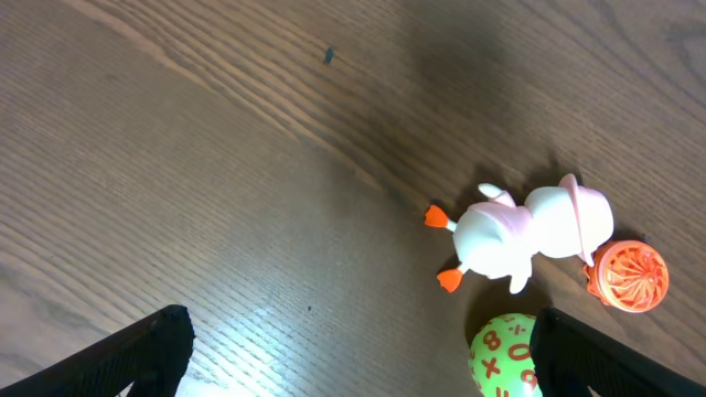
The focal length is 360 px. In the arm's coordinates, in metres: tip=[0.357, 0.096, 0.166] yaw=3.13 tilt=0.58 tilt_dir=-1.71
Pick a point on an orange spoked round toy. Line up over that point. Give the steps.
Orange spoked round toy: at (629, 276)
Spot straight below the gripper: (333, 270)
Offset right in the picture ~ 0.214 m
Offset up in the picture ~ -0.001 m
Picture right, in the arm's axes = (cos(yaw), sin(yaw)) = (cos(3.13), sin(3.13)) = (-1.000, 0.012)
Picture up, in the arm's axes = (-sin(yaw), cos(yaw)) = (-0.012, -1.000)
Move = offset right * picture right + offset up * picture up = 0.214 * (-1.000, 0.012) + (-0.001) * (-0.012, -1.000) = (-0.214, 0.004) m
Target = tip + move = (0.357, 0.096) + (-0.214, 0.004) = (0.143, 0.100) m
Length of the move = sqrt((-0.214)**2 + 0.004**2) = 0.214 m
Lined up already (within 0.02 m)? 0.214 >= 0.02, so no
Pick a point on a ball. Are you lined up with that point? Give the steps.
Ball: at (501, 364)
Spot straight below the gripper: (333, 270)
Offset right in the picture ~ 0.103 m
Offset up in the picture ~ -0.052 m
Picture right, in the arm's axes = (cos(yaw), sin(yaw)) = (cos(3.13), sin(3.13)) = (-1.000, 0.012)
Picture up, in the arm's axes = (-sin(yaw), cos(yaw)) = (-0.012, -1.000)
Move = offset right * picture right + offset up * picture up = 0.103 * (-1.000, 0.012) + (-0.052) * (-0.012, -1.000) = (-0.102, 0.053) m
Target = tip + move = (0.357, 0.096) + (-0.102, 0.053) = (0.255, 0.149) m
Length of the move = sqrt((-0.102)**2 + 0.053**2) = 0.115 m
Lined up (within 0.02 m)? 0.115 >= 0.02, so no
